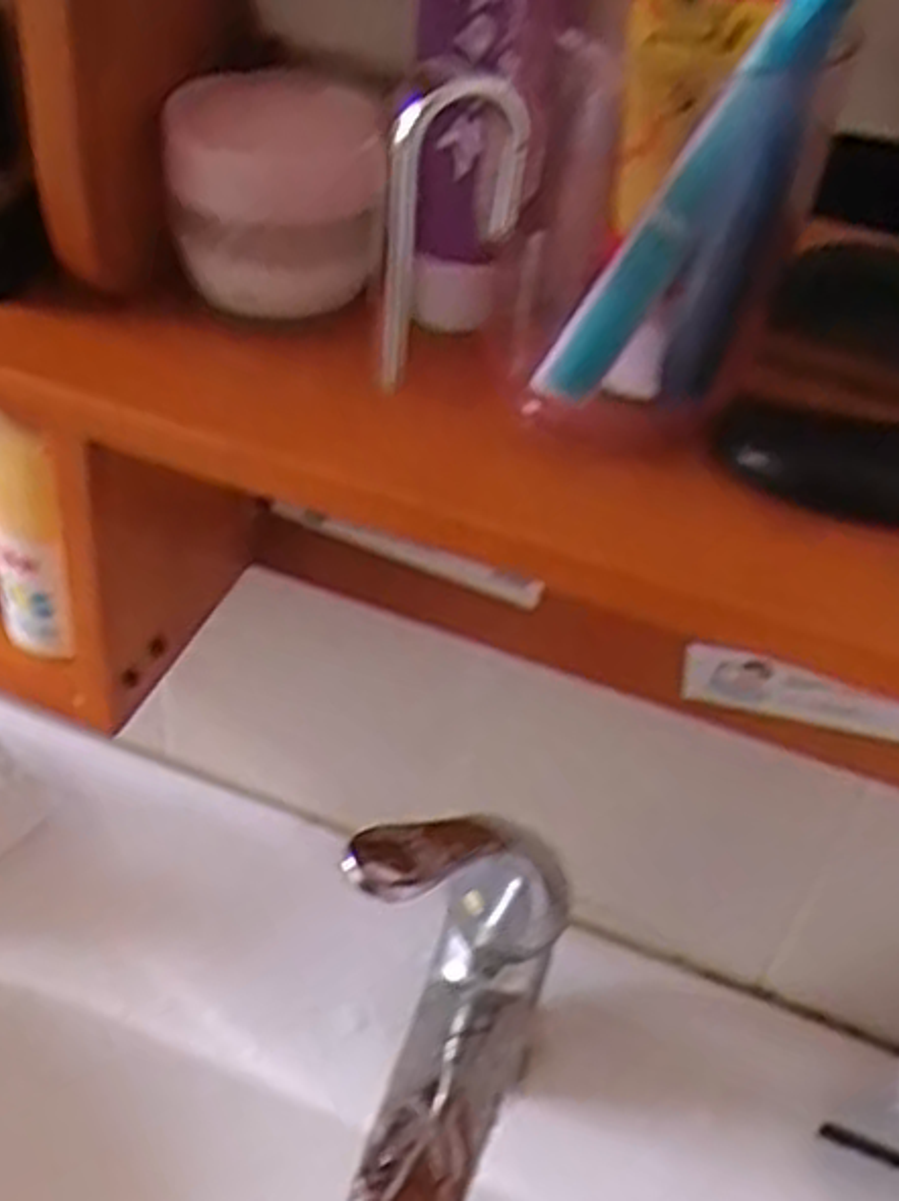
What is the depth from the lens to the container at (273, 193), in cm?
35.4
